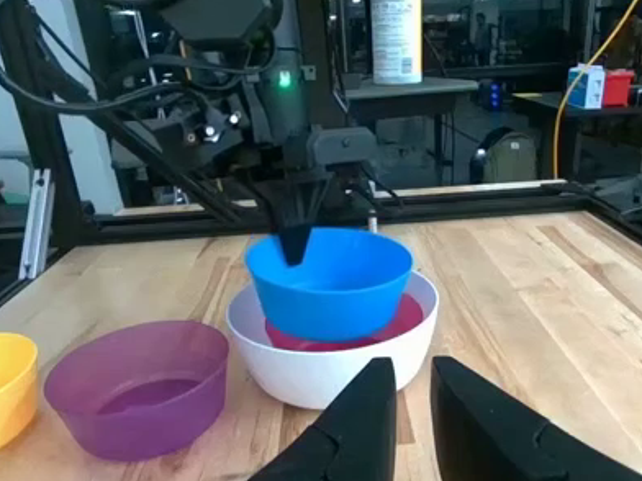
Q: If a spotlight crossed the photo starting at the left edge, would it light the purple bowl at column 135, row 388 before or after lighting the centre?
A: before
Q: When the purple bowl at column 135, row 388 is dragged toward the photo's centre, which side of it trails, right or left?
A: left
